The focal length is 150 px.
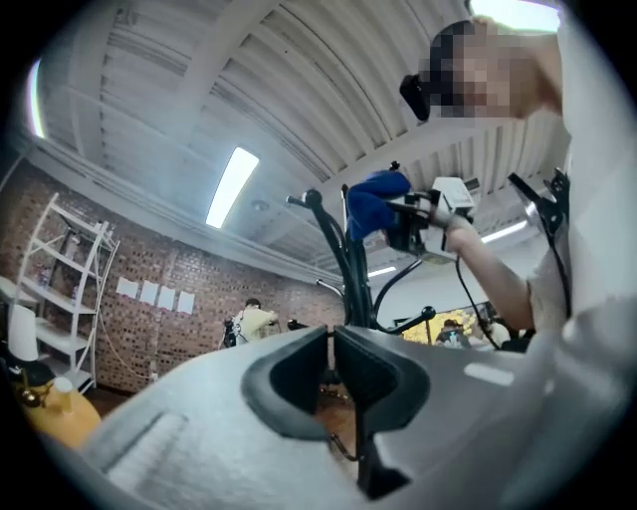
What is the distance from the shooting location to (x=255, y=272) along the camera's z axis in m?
2.600

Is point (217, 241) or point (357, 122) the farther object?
point (217, 241)

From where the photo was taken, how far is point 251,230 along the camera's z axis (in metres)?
2.548

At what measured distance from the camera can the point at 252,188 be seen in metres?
1.717

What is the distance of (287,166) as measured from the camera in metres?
1.484

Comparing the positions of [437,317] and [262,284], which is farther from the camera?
[437,317]

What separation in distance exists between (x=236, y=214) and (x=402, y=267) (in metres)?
3.877

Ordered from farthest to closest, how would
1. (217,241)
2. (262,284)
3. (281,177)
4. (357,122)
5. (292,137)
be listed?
(262,284)
(217,241)
(281,177)
(292,137)
(357,122)

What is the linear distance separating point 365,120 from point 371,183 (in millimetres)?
1392

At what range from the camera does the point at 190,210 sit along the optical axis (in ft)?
6.236

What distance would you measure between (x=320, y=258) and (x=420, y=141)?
98.46 inches

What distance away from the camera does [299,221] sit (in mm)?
1931

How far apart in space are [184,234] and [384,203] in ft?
8.770

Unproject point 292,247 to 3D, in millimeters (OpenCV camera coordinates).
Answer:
(-613, -120, 3047)

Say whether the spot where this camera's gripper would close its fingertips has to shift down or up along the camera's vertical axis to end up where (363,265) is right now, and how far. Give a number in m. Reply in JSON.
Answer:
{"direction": "up", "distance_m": 0.029}

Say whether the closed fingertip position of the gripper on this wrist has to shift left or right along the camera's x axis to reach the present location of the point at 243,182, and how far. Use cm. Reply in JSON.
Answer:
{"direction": "left", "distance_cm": 61.7}

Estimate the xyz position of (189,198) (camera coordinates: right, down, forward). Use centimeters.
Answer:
(-192.2, -79.5, 169.4)

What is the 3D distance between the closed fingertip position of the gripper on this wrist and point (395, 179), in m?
0.230

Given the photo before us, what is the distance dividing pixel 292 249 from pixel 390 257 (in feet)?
7.975

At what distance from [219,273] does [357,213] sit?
254.4 cm

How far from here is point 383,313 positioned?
12.529 feet

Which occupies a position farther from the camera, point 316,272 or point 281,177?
point 316,272

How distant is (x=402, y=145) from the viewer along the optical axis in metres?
1.109

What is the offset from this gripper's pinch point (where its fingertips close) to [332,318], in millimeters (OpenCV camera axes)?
(287, 1687, 3715)

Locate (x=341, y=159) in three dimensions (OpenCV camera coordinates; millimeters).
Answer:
(210, -988, 1429)

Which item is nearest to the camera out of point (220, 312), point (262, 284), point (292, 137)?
point (292, 137)

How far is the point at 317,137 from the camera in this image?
120.8 centimetres
